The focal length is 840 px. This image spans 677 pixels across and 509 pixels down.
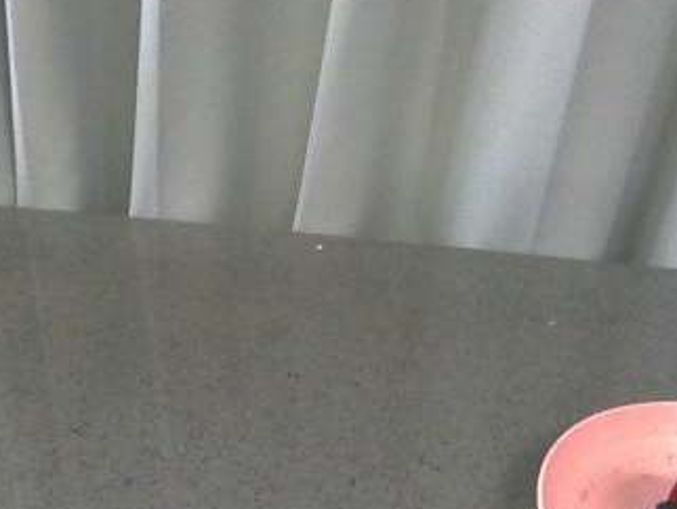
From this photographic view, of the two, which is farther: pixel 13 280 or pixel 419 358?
pixel 13 280

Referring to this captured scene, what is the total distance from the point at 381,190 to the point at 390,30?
13.7cm

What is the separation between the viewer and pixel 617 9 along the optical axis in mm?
658

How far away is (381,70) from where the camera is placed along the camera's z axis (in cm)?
68.6

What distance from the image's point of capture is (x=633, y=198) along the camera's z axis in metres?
0.746

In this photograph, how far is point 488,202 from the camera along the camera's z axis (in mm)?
732

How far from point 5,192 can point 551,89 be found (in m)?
0.484

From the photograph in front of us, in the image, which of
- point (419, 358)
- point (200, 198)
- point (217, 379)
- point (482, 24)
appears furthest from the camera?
point (200, 198)

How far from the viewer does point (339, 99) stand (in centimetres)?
68.8

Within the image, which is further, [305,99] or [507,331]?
[305,99]

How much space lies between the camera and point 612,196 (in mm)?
728

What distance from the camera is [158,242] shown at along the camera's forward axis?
2.419 feet

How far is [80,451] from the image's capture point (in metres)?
0.463

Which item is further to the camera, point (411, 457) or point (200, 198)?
point (200, 198)

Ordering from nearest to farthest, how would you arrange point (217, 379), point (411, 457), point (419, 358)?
point (411, 457) → point (217, 379) → point (419, 358)

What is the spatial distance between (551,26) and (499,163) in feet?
0.362

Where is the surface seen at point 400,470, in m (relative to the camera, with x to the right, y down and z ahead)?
(0.035, 0.122, 0.475)

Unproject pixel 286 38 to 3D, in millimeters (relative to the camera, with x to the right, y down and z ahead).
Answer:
(-44, -173, 703)

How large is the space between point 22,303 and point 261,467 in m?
0.264

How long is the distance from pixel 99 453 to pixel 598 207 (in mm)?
465

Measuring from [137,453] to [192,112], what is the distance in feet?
1.083

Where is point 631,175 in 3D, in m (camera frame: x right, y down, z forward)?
(0.235, -0.062, 0.731)

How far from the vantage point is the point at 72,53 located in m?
0.697
